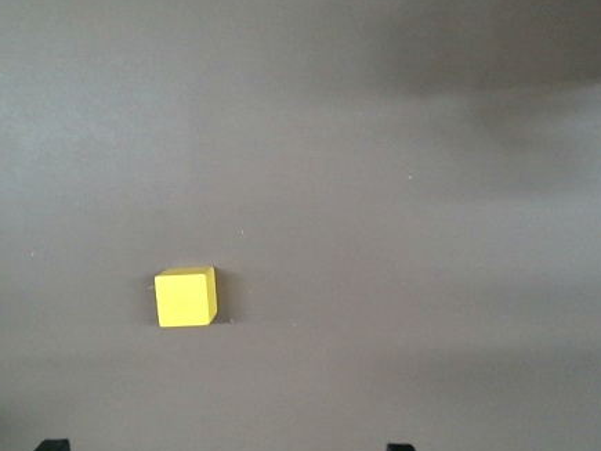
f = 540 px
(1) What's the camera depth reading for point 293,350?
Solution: 55.0 centimetres
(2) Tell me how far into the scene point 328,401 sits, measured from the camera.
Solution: 55.4 centimetres
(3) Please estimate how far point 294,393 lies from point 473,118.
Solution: 32.8 centimetres
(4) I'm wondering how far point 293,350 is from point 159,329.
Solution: 14.3 centimetres
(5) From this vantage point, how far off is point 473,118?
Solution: 53.0 centimetres
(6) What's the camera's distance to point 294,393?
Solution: 55.3 centimetres
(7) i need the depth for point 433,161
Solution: 53.3 centimetres
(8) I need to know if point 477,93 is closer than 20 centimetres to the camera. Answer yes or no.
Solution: no
